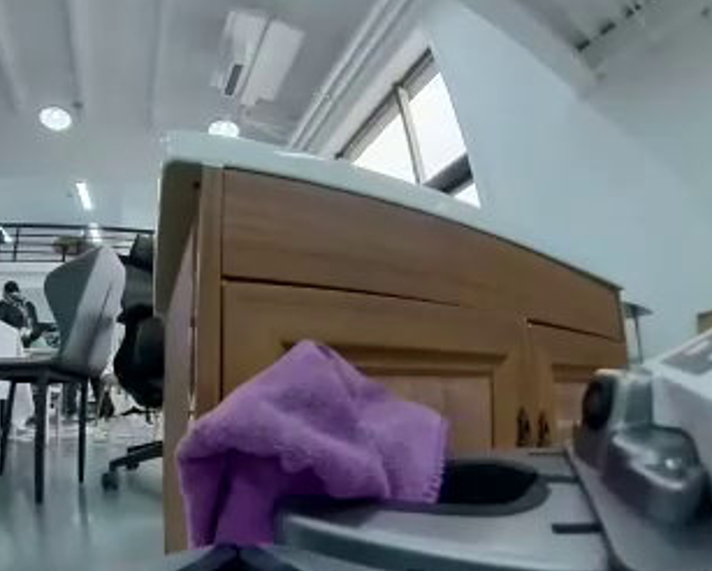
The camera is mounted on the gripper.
<question>Please tell me whether pixel (103, 135) or pixel (353, 502) is farther from the camera.</question>
<answer>Pixel (103, 135)</answer>
<question>Which is closest to the camera between pixel (518, 207) and pixel (453, 400)?</question>
<answer>Pixel (453, 400)</answer>
<question>distance from pixel (103, 135) to pixel (518, 207)? Roughly is fine.</question>
<answer>Roughly 594 centimetres</answer>
<question>What's the camera-distance offset of pixel (100, 112) beyond pixel (35, 77)? Roughly is fine.</question>
<answer>Roughly 103 centimetres</answer>
<question>Tell me the distance from the camera to pixel (147, 365). Roughly is fine.</question>
<answer>Roughly 108 centimetres</answer>
